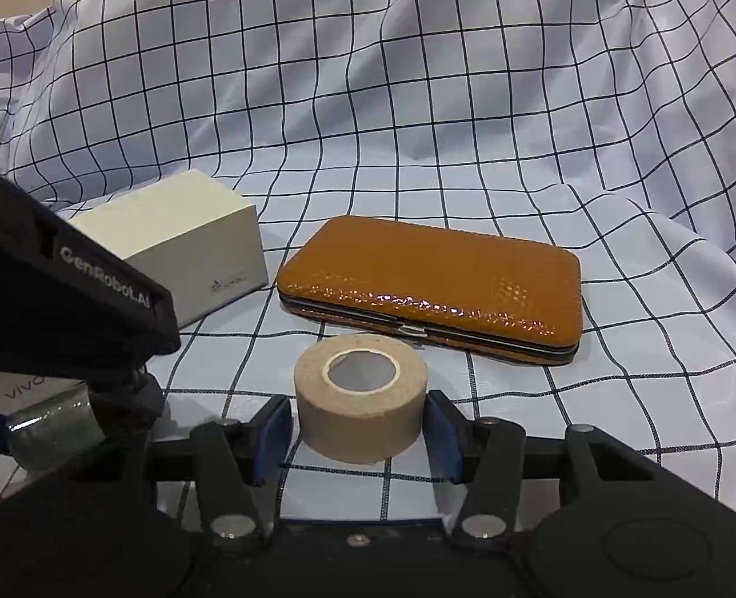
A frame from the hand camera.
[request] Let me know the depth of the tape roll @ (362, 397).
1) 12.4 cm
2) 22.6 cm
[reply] 1
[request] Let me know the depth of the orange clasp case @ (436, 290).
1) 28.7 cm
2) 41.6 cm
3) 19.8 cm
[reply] 3
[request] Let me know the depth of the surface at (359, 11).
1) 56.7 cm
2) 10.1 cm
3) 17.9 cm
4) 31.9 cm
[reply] 4
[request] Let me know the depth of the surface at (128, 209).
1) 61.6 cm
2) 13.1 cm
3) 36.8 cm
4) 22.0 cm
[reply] 4
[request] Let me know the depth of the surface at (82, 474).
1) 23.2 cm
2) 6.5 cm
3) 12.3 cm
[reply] 2
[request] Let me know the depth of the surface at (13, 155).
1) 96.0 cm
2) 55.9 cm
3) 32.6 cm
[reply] 3
